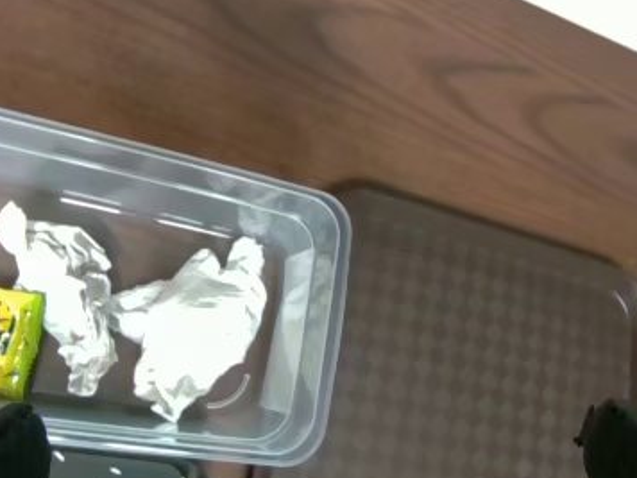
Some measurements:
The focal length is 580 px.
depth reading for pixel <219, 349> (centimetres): 33.3
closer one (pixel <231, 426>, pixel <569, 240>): pixel <231, 426>
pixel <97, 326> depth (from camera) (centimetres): 29.7
